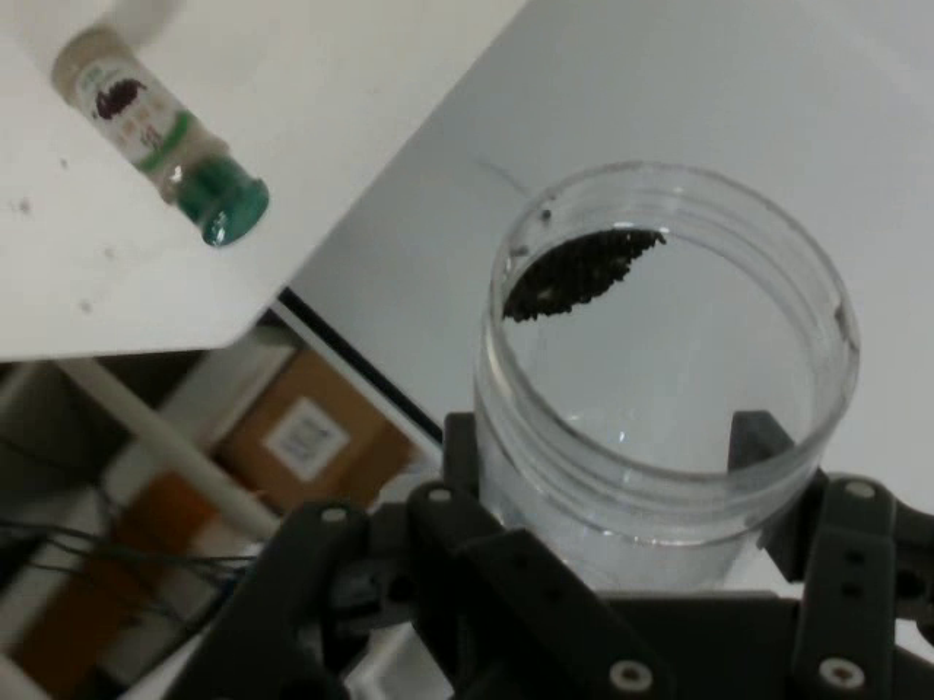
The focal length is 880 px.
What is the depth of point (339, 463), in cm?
137.4
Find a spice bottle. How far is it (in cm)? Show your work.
Location: (98, 76)
Edge pixels: (132, 163), (186, 110)
Size in pixels = sqrt((186 - 132)**2 + (163 - 110)**2) = 76 px
Actual size ~ 3.3 cm
Depth = focal length * actual size / size in pixels = 880 * 3.3 / 76 = 38.2 cm
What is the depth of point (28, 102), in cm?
39.7
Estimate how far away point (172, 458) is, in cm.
118.6
